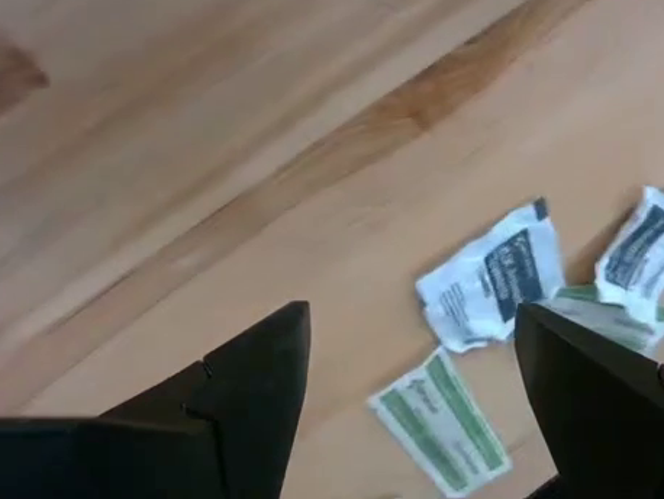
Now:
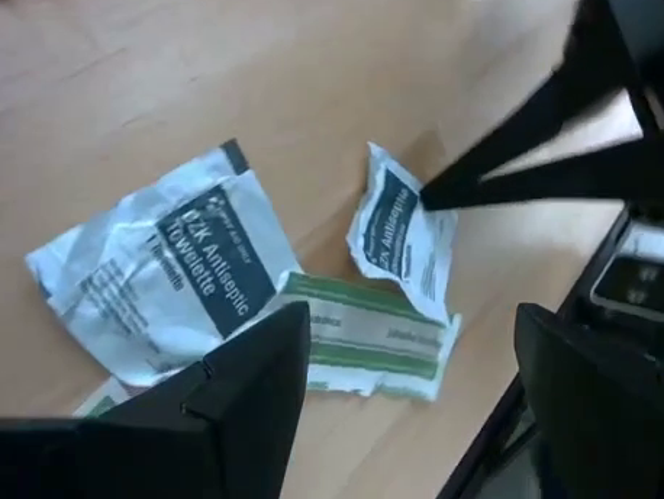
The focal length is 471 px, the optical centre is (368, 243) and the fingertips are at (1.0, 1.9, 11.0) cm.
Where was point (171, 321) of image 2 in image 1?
[480, 316]
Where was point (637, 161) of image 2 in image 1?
out of view
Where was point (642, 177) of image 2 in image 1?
out of view
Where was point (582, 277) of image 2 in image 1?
out of view
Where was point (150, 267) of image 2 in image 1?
[475, 285]
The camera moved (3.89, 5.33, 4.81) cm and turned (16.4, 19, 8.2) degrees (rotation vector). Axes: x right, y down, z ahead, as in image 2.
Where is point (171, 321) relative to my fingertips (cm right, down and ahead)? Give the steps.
Same point in image 1: (480, 316)
Lens distortion: small
With the camera's turn undone = (480, 316) rotated by (-16.4, -19, -8.2) degrees = (344, 454)
Parallax in x = 344 − 171 = 173 px
Pixels from centre = 344 − 368 = -24 px
Depth = (focal length × move right − pixels from centre × move ahead) ÷ parallax = (471 × 3.89 − (-24) × 4.81) ÷ 173 = (1832.19 − (-115.44)) ÷ 173 = 1947.63 ÷ 173 = 11.3 cm
Right of the camera = (x − centre x) × depth ÷ focal length = (171 − 368) × 11.3 ÷ 471 = -4.7 cm
Down from the camera = (y − centre y) × depth ÷ focal length = (321 − 243) × 11.3 ÷ 471 = 1.9 cm
Offset = (right, down, depth) − fingertips = (-4.7, 1.9, 11.3) − (1.0, 1.9, 11.0) = (-5.7, 0.0, 0.3) cm
Between the fingers? no
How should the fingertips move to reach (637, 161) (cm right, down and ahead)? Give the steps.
Same point in image 1: out of view, so can't triangulate
Estimated depth ≈ 13.8 cm
Right of the camera = (x − centre x) × depth ÷ focal length = (637 − 368) × 13.8 ÷ 471 = 7.9 cm
Down from the camera = (y − centre y) × depth ÷ focal length = (161 − 243) × 13.8 ÷ 471 = -2.4 cm
Offset = (right, down, depth) − fingertips = (7.9, -2.4, 13.8) − (1.0, 1.9, 11.0) = (6.9, -4.3, 2.8) cm
Between the fingers? no
